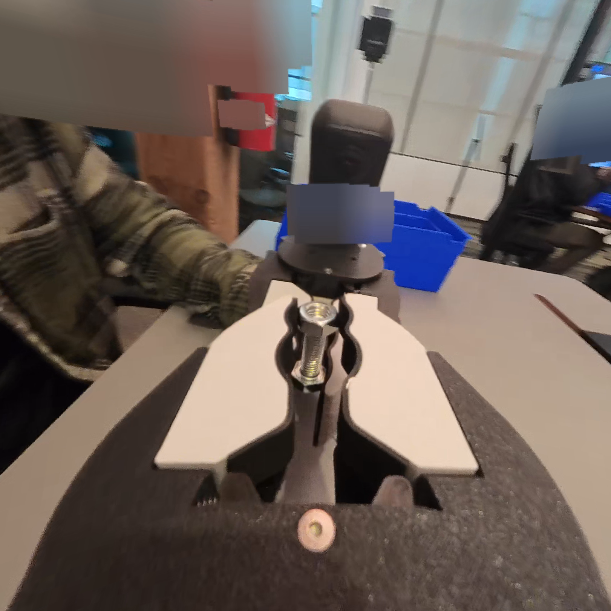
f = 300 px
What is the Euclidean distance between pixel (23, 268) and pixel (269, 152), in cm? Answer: 316.3 cm
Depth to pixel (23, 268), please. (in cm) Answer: 26.9 cm
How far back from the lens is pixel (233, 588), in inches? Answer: 1.6 in
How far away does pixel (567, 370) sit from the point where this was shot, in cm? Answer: 36.9 cm
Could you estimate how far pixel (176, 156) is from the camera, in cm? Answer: 70.2 cm
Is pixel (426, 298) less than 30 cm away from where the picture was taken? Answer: no
